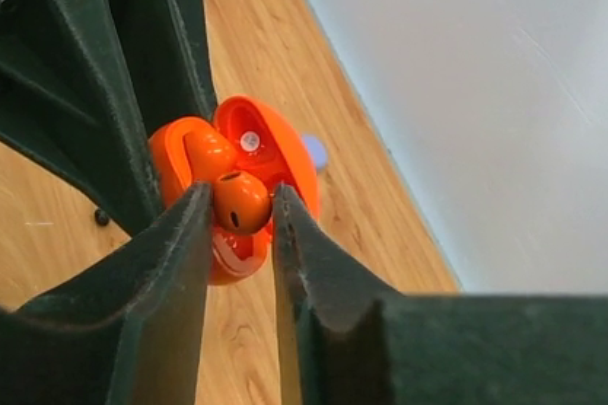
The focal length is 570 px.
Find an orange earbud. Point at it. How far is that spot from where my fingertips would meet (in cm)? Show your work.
Where the fingertips would meet: at (240, 199), depth ≈ 14.9 cm
Orange earbud: at (242, 197), depth ≈ 14.1 cm
Ahead = object depth − fingertip depth = 14.1 − 14.9 = -0.8 cm
Right of the fingertips ≈ 0.1 cm
Down from the fingertips ≈ -0.1 cm
Total distance = √(ahead² + right² + down²) = √((-0.8)² + 0.1² + (-0.1)²) = 0.8 cm
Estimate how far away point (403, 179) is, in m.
0.80
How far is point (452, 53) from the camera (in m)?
0.76
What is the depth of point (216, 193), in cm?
14.8
